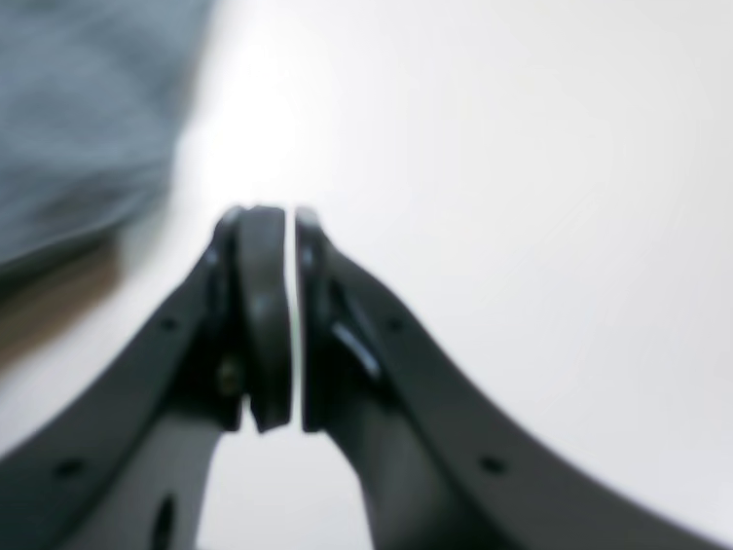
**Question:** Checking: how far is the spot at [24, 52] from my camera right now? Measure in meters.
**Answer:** Its depth is about 0.235 meters.

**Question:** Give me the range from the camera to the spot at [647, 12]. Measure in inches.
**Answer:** I'd estimate 9.4 inches.

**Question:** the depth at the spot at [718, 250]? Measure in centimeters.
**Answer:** Looks like 21.3 centimeters.

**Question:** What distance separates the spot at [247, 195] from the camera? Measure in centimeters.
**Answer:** It's about 21.9 centimeters away.

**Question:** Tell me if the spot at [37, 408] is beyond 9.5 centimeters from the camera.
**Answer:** yep

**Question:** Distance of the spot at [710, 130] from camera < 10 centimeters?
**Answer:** nope

